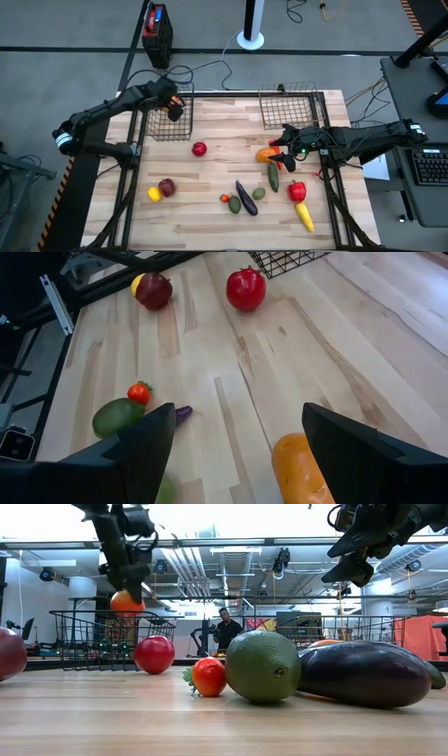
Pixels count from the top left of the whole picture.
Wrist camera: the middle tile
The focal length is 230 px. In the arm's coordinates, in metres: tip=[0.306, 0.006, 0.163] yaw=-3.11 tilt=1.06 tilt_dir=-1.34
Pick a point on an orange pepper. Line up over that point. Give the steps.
Orange pepper: pixel (301, 469)
Where the gripper would land: (280, 479)
Error right in the image ≈ 0.019 m
Error up in the image ≈ 0.004 m
Image right, in the arm's axes = (cos(yaw), sin(yaw)) = (cos(-3.11), sin(-3.11)) = (-1.000, -0.032)
Image up, in the arm's axes = (-sin(yaw), cos(yaw)) = (0.032, -1.000)
Move = error right × image right + error up × image up = 0.019 × (-1.000, -0.032) + 0.004 × (0.032, -1.000) = (-0.019, -0.005) m
Goal = tip + move = (0.306, 0.006) + (-0.019, -0.005) = (0.287, 0.001) m
Distance to move = √((-0.019)² + (-0.005)²) = 0.01965 m
Lined up before the move (within 0.02 m)? 0.01965 < 0.02, so yes
